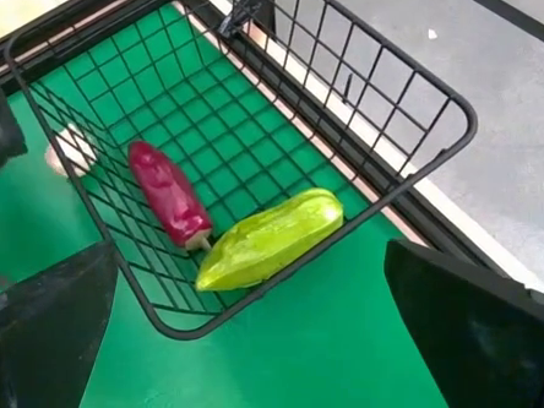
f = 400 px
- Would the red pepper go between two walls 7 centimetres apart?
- Yes
